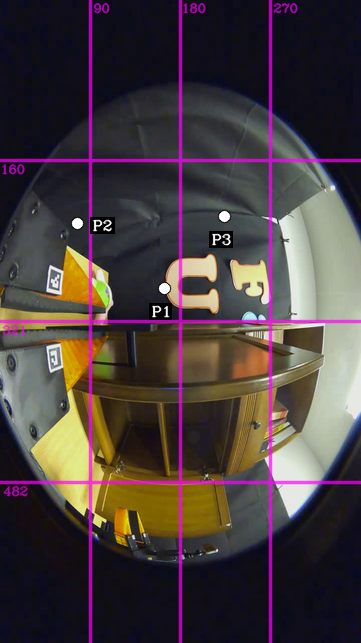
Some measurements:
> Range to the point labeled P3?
31.3 in
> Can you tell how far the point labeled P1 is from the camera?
34.3 in
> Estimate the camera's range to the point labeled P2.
23.9 in
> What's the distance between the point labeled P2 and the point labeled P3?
39.0 in
